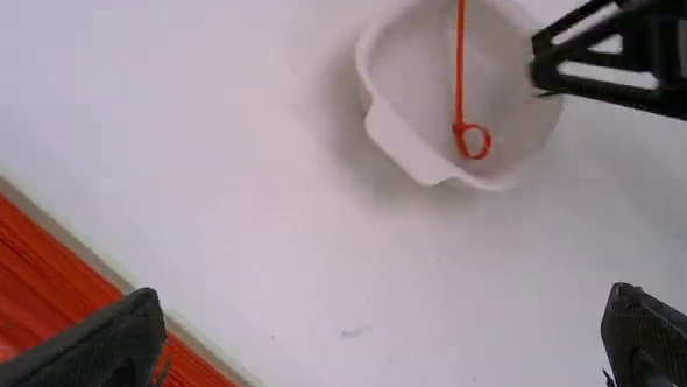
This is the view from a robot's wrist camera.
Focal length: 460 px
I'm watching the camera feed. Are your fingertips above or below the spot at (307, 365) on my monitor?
In the photo, the fingertips are above the spot at (307, 365).
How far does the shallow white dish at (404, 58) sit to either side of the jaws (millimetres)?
Estimate: 17 millimetres right.
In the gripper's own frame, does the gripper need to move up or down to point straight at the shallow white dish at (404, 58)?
It's down in the gripper's frame.
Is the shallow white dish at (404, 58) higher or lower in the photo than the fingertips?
In the photo, the shallow white dish at (404, 58) appears higher than the fingertips.
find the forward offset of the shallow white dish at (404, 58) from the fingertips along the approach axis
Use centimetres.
About 28.8 centimetres along the axis.
